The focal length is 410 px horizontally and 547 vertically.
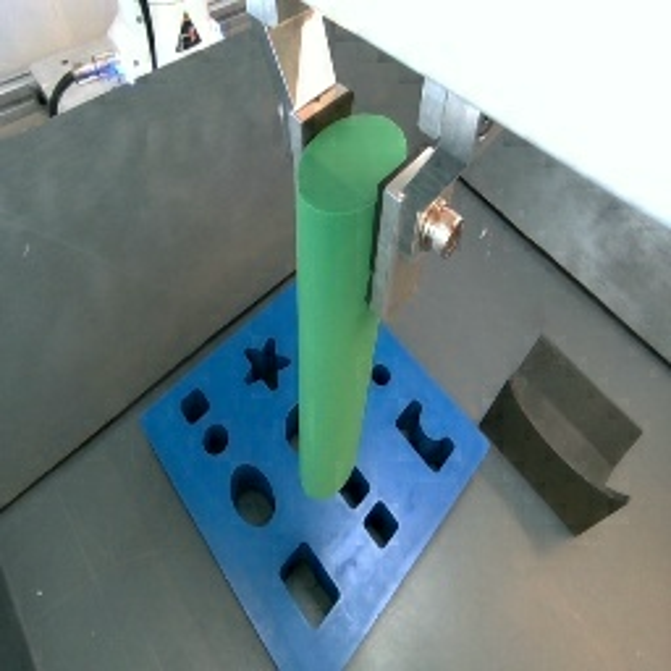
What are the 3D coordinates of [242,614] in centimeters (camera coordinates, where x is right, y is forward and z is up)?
(-7.3, 34.7, -17.6)

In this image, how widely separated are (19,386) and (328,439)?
1.049ft

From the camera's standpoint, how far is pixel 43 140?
350 millimetres

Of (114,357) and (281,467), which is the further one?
(114,357)

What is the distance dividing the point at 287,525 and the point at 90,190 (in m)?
0.288

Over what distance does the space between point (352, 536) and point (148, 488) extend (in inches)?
7.83

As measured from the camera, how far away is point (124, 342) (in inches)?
16.07

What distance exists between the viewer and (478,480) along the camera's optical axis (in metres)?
0.415

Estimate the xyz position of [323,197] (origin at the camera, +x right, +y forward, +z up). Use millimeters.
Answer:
(-1, 117, 30)

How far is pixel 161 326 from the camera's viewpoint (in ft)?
1.400

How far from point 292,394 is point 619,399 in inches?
14.95

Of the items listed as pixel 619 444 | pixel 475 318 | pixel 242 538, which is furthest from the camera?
pixel 475 318

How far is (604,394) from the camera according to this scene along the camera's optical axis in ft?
1.397

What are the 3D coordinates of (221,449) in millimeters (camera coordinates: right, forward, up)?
(-101, 391, -80)

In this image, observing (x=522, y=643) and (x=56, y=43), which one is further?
(x=56, y=43)

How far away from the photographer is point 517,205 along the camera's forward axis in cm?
58.0

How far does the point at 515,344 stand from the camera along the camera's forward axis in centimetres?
49.4

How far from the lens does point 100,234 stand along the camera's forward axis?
0.383m

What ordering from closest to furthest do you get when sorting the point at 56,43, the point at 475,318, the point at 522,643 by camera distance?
the point at 522,643 → the point at 475,318 → the point at 56,43

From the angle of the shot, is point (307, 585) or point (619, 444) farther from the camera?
point (619, 444)

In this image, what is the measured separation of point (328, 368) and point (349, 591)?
8.15 inches

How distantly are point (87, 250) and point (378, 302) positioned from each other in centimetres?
34.8

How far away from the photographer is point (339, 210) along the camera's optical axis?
11.4 centimetres
